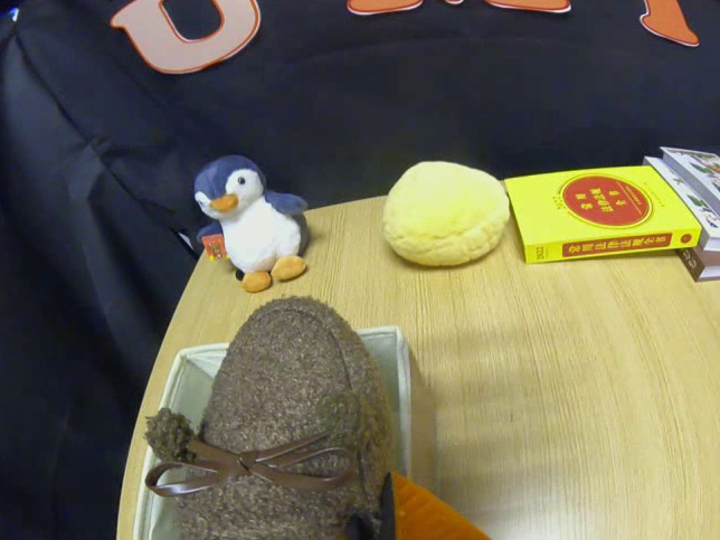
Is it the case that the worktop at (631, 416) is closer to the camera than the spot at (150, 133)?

yes

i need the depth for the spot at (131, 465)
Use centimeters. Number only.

37.7

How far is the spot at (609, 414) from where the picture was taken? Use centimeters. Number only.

28.0

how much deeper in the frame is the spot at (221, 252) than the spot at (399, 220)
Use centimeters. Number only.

9.5

